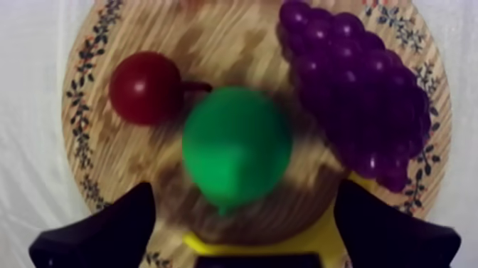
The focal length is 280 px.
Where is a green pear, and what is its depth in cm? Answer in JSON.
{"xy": [237, 148], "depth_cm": 13.7}
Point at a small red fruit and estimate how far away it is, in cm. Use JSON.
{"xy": [146, 86], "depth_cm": 15.8}
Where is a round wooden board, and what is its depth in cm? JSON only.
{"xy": [92, 142], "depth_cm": 22.3}
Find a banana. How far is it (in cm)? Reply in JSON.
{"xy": [284, 241], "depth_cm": 21.2}
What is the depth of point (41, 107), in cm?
23.8
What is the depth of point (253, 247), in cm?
21.8
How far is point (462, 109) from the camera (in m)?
0.163
